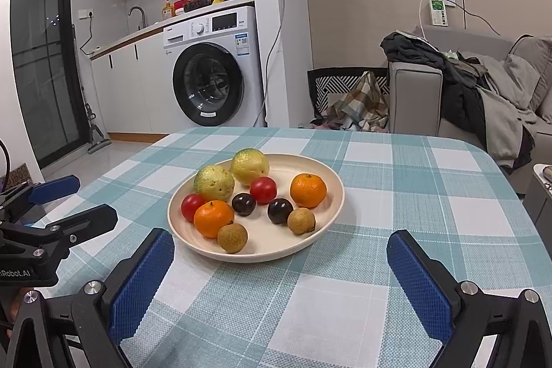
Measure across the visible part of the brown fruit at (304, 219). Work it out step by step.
Real size ≈ 2.7 cm
Opposite edges: (287, 225), (314, 216)
Size in pixels = √((314 - 287)² + (225 - 216)²) = 28 px
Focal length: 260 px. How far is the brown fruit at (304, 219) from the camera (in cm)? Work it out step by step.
Depth = focal length · real size / size in pixels = 260 · 2.7 / 28 = 25.1 cm
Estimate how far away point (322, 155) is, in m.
0.42
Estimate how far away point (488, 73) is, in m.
0.87
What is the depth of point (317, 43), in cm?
169.6
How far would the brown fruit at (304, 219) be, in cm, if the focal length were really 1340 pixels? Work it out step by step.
Depth = focal length · real size / size in pixels = 1340 · 2.7 / 28 = 129.2 cm
